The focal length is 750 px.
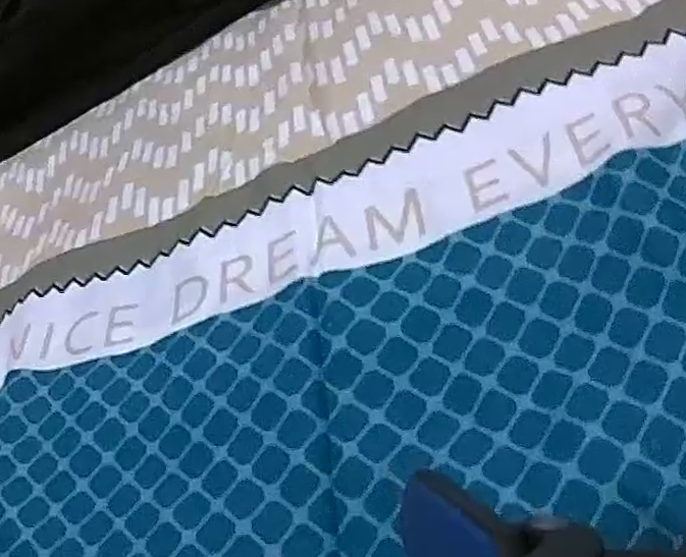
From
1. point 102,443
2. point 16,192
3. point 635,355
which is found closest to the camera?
point 635,355

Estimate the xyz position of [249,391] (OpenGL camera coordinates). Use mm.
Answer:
(-27, -32, -216)

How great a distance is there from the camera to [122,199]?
30.5cm

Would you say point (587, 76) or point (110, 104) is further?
point (110, 104)

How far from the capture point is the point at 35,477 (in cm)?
22.2

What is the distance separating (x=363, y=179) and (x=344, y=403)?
8.2 centimetres

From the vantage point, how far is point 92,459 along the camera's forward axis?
222 mm

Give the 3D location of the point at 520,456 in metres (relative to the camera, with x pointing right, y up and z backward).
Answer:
(0.044, -0.042, -0.178)

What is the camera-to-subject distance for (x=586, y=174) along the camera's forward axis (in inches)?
8.45

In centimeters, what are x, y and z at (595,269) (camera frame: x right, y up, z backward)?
(6.9, 0.3, -19.8)

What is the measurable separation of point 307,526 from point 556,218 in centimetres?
10.9

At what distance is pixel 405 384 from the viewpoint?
8.03 inches

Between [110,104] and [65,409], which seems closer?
[65,409]

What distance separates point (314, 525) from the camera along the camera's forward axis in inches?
7.28

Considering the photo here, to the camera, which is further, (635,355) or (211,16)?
(211,16)

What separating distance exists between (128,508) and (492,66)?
0.611 feet

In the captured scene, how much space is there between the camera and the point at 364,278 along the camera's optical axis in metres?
0.228

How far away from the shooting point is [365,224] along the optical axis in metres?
0.241

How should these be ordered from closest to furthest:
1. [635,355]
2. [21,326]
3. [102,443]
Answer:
1. [635,355]
2. [102,443]
3. [21,326]

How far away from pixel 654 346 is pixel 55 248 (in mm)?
235

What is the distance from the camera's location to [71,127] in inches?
14.49

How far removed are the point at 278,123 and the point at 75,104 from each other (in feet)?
0.474

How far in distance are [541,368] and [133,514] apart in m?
0.120
